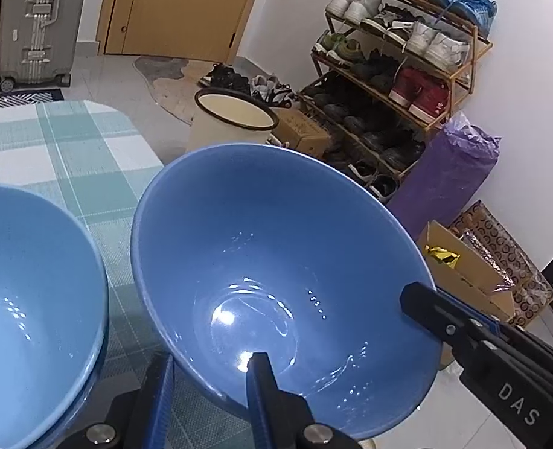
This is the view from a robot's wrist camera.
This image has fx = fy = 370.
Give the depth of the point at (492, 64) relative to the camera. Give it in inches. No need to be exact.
66
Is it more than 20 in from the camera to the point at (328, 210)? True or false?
false
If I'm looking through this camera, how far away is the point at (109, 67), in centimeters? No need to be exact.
230
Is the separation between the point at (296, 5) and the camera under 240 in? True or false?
true
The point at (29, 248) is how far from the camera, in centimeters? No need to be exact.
21
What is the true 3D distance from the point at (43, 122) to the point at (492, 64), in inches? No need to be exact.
84
